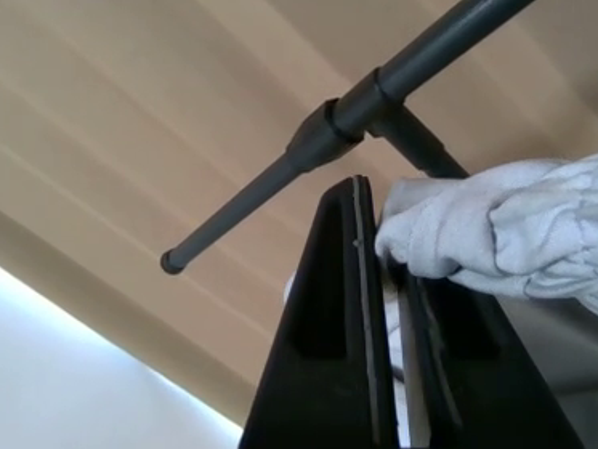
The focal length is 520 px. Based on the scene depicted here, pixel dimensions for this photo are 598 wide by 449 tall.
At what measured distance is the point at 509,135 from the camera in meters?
0.493

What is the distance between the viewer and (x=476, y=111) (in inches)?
19.26

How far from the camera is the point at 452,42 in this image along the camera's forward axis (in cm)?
25.9

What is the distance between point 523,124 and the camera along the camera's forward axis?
47.9 centimetres

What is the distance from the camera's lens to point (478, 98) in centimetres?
47.9
